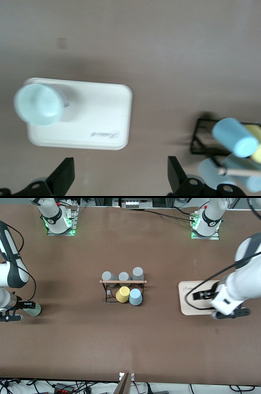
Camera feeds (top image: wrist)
1. Determine if the beige tray seen at x=90, y=131 is positioned left of the end effector. (Y/N)
Y
2. Determine if the white bowl-like cup seen at x=39, y=104 is positioned left of the end effector. (Y/N)
Y
3. Align with the light blue cup seen at x=234, y=136: left or right?
right
4. Which way should I jog the tool to line it up with the rack seen at x=199, y=140, left or right?
right
5. Would the gripper still be short of the rack seen at x=199, y=140 after advancing 10 inches in the direction it points? (Y/N)
Y
